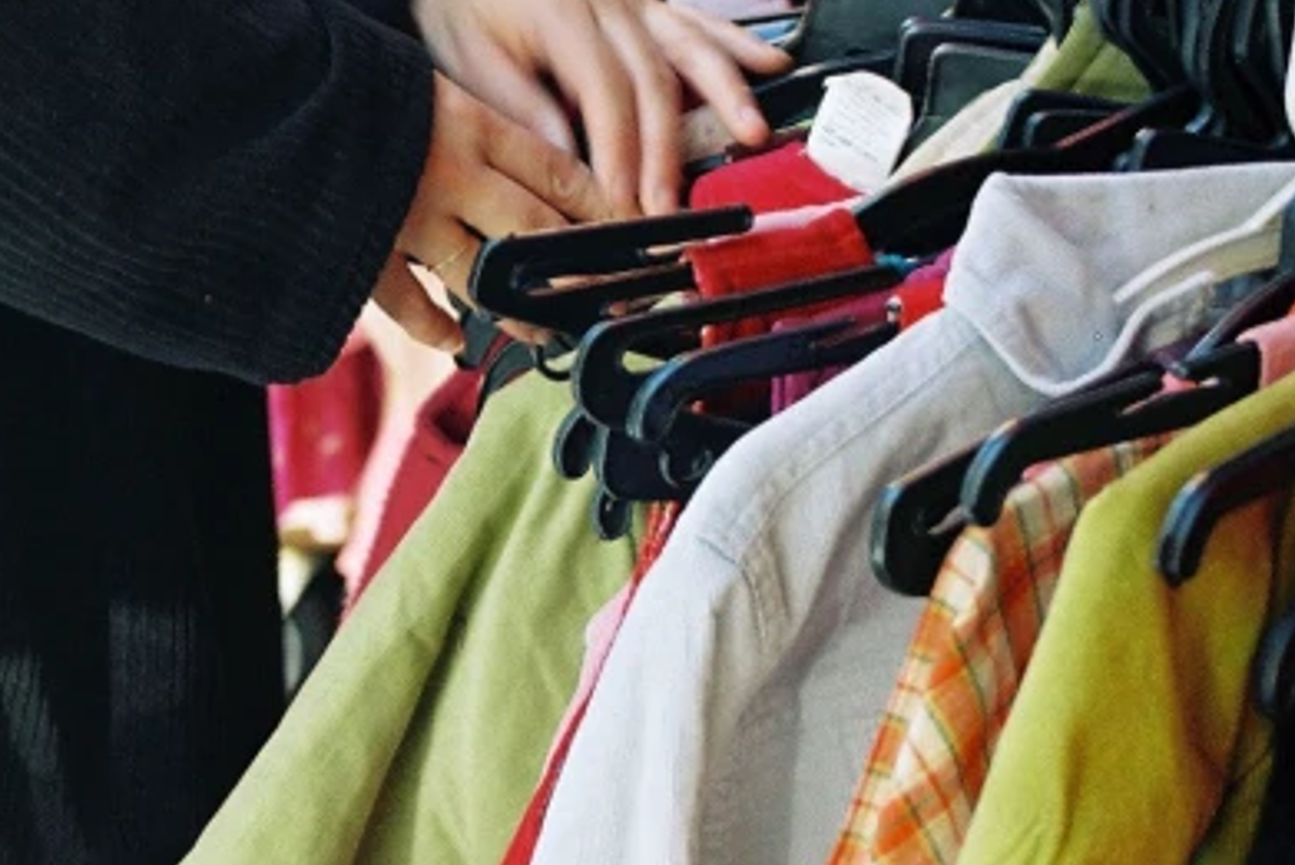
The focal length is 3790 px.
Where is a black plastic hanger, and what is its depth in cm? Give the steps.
Pixel: (962, 180)
Opposite edges: (862, 233), (1193, 101)
Span in the image = sqrt((1193 - 862)^2 + (233 - 101)^2) = 356 px
Physical span: about 16.0 cm
Distance from the camera = focal length * physical span / span in the image = 3790 * 16.0 / 356 = 170.3 cm
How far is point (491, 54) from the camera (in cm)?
202.6
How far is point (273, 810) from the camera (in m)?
1.798
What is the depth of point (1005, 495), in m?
1.464
